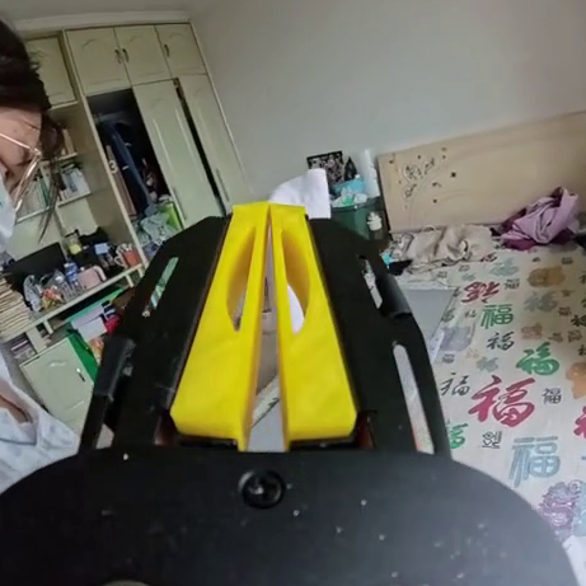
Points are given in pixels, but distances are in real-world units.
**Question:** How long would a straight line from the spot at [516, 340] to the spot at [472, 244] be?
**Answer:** 97 centimeters.

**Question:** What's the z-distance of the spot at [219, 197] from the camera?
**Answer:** 368 centimeters.

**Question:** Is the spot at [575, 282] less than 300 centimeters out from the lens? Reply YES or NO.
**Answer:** YES.

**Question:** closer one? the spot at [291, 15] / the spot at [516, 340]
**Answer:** The spot at [516, 340].

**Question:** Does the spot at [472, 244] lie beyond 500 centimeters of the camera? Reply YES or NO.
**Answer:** NO.

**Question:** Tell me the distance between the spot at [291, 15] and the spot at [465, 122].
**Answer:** 180 centimeters.

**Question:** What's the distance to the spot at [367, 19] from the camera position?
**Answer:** 227 centimeters.

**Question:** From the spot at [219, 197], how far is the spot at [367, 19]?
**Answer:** 232 centimeters.

